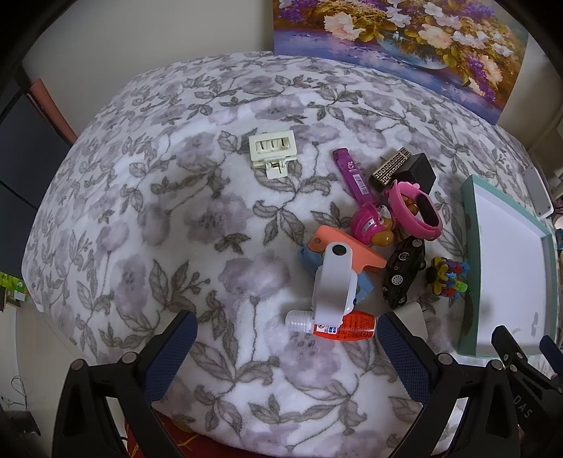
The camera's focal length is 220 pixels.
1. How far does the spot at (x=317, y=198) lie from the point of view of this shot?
Roughly 22.5 cm.
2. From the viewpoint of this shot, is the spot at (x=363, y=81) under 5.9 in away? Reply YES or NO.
NO.
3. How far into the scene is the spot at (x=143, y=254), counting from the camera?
Roughly 21.1 cm.
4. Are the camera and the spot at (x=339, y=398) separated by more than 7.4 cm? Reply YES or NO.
YES.
